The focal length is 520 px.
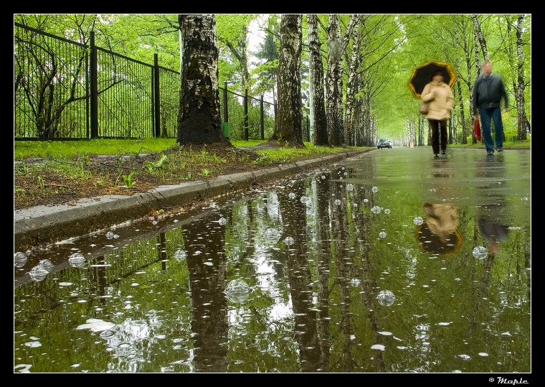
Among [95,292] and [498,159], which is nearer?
[95,292]

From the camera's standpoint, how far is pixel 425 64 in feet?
117

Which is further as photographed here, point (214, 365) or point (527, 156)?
point (527, 156)

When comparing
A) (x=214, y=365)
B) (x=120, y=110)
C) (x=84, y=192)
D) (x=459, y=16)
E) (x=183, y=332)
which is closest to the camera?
(x=214, y=365)

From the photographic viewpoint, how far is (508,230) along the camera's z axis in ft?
12.4

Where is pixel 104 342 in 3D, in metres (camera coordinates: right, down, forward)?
(-0.57, 0.51, 1.77)

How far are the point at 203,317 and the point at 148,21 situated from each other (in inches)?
1453

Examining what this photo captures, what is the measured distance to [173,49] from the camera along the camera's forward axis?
34156 mm

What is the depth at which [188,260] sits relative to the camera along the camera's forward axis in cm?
305

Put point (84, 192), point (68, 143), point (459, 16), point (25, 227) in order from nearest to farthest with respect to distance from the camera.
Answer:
point (25, 227) < point (84, 192) < point (68, 143) < point (459, 16)

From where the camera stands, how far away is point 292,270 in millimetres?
2740

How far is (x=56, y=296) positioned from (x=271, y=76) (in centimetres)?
5107

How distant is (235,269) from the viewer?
2797 mm

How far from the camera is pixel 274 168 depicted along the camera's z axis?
8.95m

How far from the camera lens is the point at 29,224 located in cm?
327

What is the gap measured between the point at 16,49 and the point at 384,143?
59.3 m

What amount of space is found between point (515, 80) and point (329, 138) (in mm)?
16591

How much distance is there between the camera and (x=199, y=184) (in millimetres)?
5816

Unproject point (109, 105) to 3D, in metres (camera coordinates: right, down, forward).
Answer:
(-3.90, -2.09, 12.45)

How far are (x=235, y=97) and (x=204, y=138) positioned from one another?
1357cm

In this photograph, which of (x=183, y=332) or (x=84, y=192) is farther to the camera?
(x=84, y=192)

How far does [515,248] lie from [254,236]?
5.62 ft

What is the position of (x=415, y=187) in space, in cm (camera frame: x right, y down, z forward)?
(199, -9, 726)
